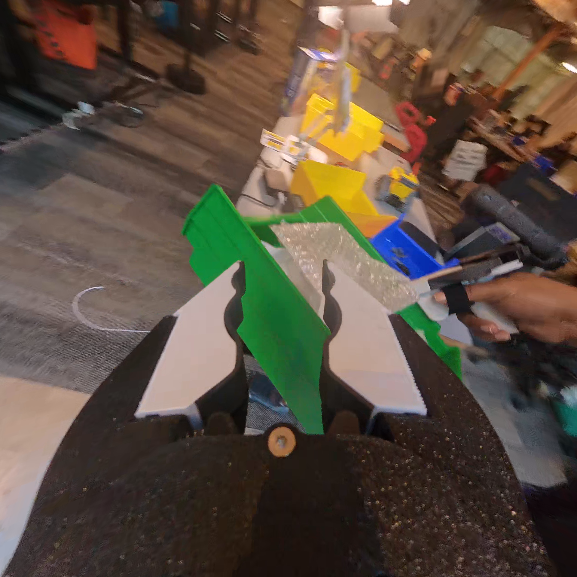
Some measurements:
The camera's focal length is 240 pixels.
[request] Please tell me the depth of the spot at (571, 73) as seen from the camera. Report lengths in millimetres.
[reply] roughly 4111 mm
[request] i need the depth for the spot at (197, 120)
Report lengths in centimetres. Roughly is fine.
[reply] roughly 209 cm
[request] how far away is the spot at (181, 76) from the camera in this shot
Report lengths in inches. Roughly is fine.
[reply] roughly 89 in
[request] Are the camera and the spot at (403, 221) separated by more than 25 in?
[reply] yep
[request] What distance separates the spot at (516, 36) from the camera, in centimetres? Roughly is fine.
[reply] roughly 427 cm
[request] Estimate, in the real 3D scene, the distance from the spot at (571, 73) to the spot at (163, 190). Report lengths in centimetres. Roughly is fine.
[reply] roughly 687 cm
